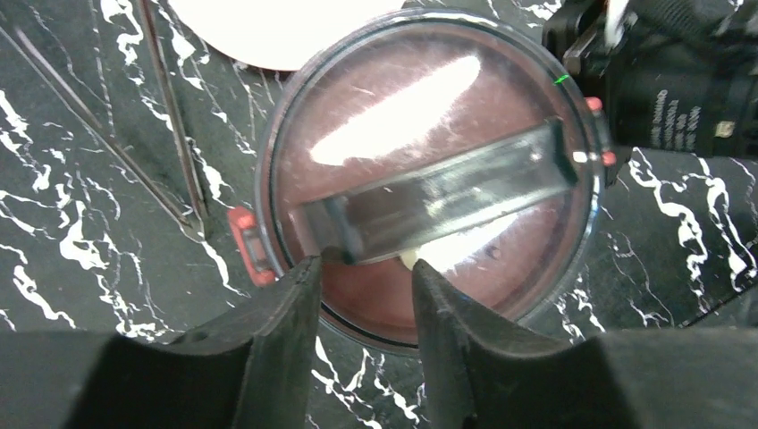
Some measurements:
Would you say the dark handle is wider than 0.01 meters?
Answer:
Yep
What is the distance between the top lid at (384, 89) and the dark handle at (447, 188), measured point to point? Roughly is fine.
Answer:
0.05 meters
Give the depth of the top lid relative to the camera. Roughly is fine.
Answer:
0.16 meters
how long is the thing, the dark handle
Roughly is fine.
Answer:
0.10 meters
